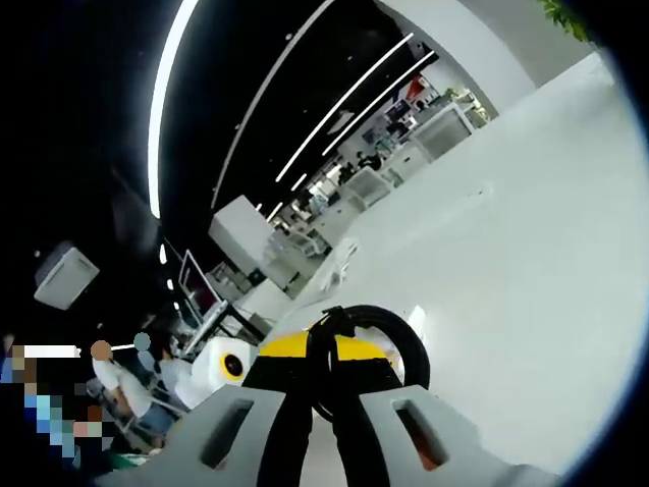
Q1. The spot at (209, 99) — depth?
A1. 194 cm

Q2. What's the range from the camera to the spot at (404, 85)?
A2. 384 cm

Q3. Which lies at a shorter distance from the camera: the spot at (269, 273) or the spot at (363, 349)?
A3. the spot at (363, 349)

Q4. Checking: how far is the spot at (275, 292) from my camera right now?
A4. 220 cm

